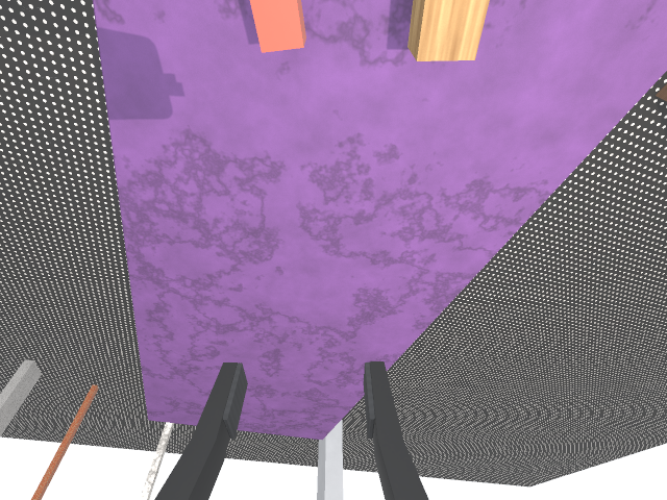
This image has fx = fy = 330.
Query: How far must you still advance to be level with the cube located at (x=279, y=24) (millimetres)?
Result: 278mm.
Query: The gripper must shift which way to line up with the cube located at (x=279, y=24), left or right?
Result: Left.
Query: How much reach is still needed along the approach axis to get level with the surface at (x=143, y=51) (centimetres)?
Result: 31.9cm.
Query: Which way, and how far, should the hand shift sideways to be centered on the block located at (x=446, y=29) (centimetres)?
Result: Right by 10.1cm.
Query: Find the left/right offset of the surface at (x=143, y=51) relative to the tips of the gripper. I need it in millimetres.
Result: Left by 179mm.
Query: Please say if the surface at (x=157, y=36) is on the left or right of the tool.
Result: Left.
